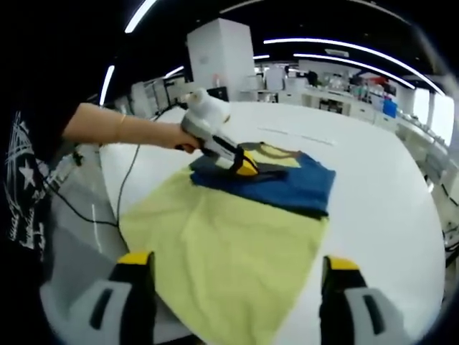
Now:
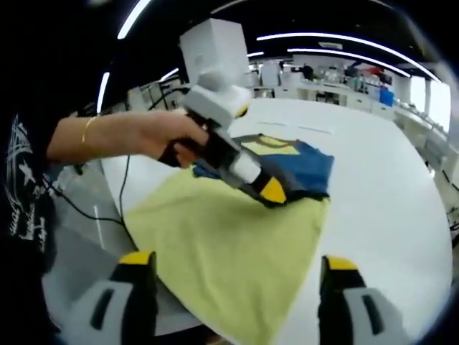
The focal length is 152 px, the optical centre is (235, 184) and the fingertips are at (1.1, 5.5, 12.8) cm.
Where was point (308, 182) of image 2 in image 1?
[306, 198]
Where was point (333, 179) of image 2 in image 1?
[333, 196]
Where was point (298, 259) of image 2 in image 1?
[293, 276]
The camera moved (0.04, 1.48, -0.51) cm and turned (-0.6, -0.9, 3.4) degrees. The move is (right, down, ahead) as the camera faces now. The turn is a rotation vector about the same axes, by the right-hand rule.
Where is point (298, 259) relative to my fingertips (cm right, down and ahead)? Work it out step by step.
Same point in image 1: (293, 276)
Lens distortion: too large to triangulate
Depth: about 16.1 cm
Right of the camera: about 7.8 cm
Down from the camera: about 9.3 cm
Offset = (right, down, depth) - fingertips = (7.8, 9.3, 16.1) - (1.1, 5.5, 12.8) = (6.7, 3.8, 3.3) cm
Would the fingertips close on that exact spot? no
